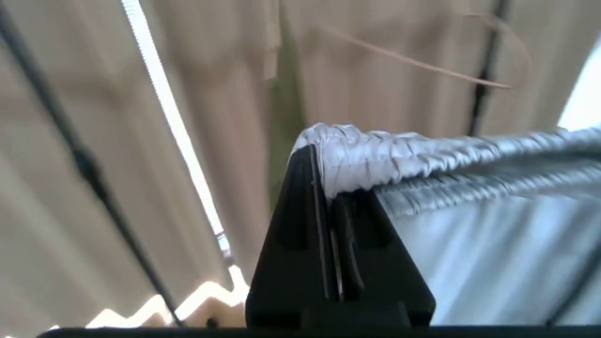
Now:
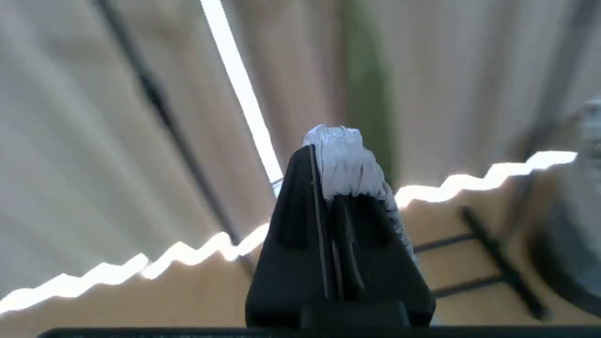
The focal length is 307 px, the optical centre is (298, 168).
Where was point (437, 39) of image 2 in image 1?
[382, 107]
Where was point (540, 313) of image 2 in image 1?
out of view
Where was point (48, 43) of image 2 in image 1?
out of view
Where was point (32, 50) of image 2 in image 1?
out of view
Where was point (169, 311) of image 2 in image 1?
out of view
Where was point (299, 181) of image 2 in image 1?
on the gripper
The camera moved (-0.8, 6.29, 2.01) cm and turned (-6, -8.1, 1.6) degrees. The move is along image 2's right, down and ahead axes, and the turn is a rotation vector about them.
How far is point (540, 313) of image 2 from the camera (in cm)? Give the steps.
In image 1: out of view, so can't triangulate
Depth by eye ≈ 82.8 cm
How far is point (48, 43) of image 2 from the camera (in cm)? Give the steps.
In image 1: out of view, so can't triangulate
Depth by eye ≈ 67.0 cm
